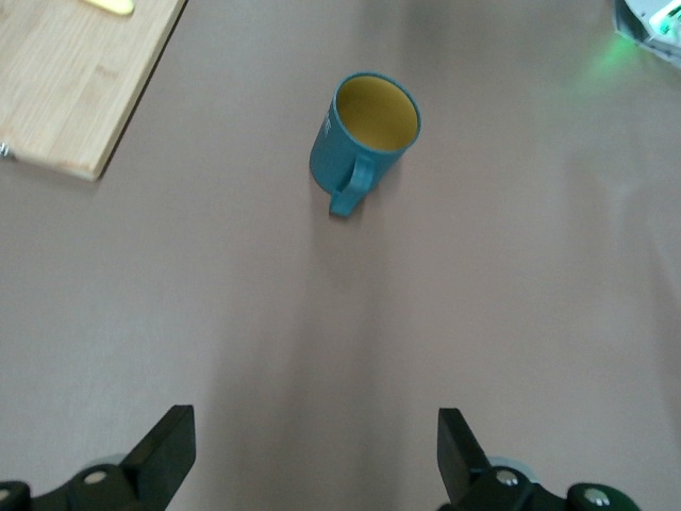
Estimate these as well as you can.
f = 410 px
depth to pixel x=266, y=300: 36 centimeters
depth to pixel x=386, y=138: 39 centimeters
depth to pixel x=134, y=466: 11 centimeters
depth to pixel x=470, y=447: 12 centimeters
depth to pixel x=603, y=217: 53 centimeters
